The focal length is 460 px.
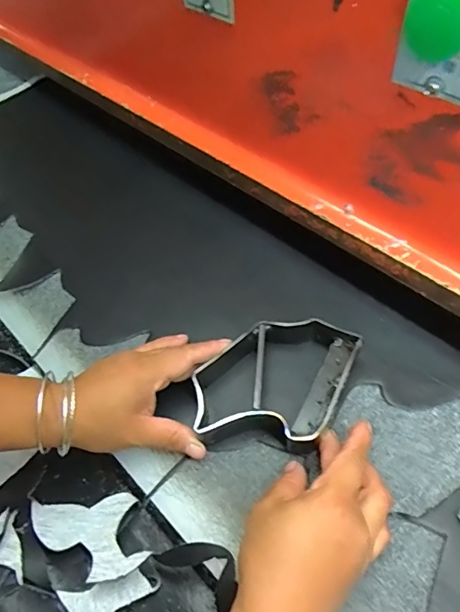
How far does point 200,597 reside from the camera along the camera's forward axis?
0.35 metres

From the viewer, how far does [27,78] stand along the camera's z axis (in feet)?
2.29

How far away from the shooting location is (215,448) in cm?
37.6

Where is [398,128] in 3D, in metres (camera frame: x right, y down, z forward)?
(0.122, -0.128, 0.339)

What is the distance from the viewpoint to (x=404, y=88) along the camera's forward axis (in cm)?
31.4

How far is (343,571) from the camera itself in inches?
10.56

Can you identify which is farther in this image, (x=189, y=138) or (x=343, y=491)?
(x=189, y=138)

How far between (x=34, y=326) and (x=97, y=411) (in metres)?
0.16

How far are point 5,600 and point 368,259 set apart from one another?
1.285 ft

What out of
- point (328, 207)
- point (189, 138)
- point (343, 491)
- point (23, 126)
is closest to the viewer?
point (343, 491)

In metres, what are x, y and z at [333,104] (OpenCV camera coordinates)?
(0.083, -0.160, 0.372)

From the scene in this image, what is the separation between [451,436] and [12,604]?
35.5 centimetres

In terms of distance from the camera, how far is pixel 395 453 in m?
0.36

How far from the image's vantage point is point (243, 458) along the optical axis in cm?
37.2

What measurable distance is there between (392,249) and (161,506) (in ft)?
0.92

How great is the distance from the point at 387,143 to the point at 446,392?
0.21m

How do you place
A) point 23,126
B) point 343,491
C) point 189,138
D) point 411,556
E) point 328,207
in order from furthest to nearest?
point 23,126
point 189,138
point 328,207
point 411,556
point 343,491

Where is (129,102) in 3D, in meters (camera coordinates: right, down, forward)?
(-0.121, -0.245, 0.564)

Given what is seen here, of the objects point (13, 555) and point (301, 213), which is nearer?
point (13, 555)

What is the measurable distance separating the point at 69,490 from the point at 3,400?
12.0cm

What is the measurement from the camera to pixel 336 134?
0.39 metres

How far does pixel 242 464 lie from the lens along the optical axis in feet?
1.21

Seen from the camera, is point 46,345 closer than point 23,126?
Yes
